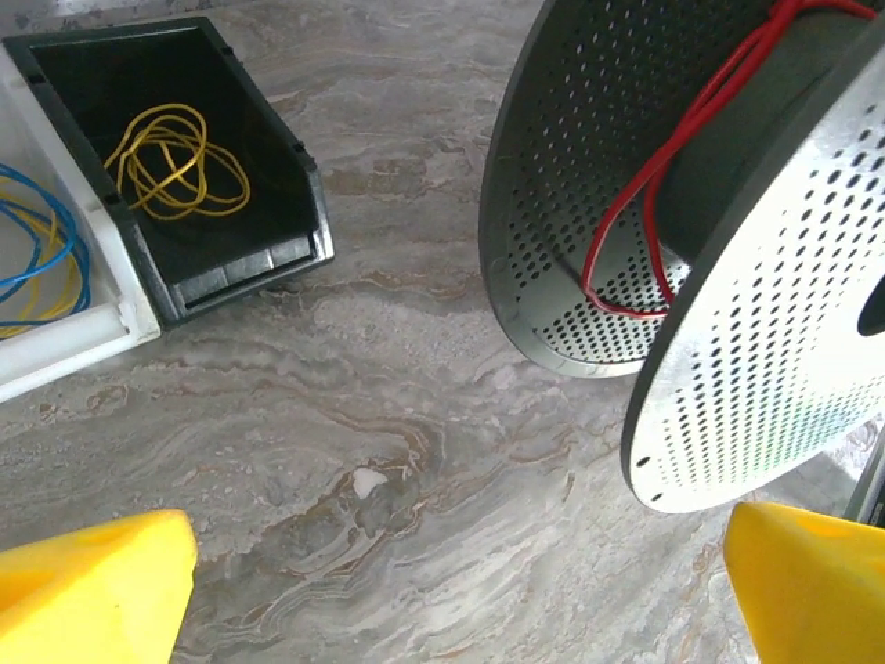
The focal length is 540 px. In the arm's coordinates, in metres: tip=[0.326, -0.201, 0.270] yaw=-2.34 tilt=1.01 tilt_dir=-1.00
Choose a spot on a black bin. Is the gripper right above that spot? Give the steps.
Black bin: at (93, 79)
Going straight down, the gripper lands at: (303, 608)
Offset right in the image: about -0.176 m
Offset up in the image: about 0.290 m
Image right, in the arm's axes = (cos(yaw), sin(yaw)) = (cos(-2.34), sin(-2.34)) = (-0.696, -0.718)
Image up, in the arm's axes = (-sin(yaw), cos(yaw)) = (0.718, -0.696)
Move = offset right * image right + offset up * image up = -0.176 * (-0.696, -0.718) + 0.290 * (0.718, -0.696) = (0.331, -0.075) m
Goal = tip + move = (0.326, -0.201) + (0.331, -0.075) = (0.657, -0.276) m
Distance to move = sqrt(0.331^2 + (-0.075)^2) = 0.339 m
Lined up (within 0.02 m)? 0.339 >= 0.02, so no
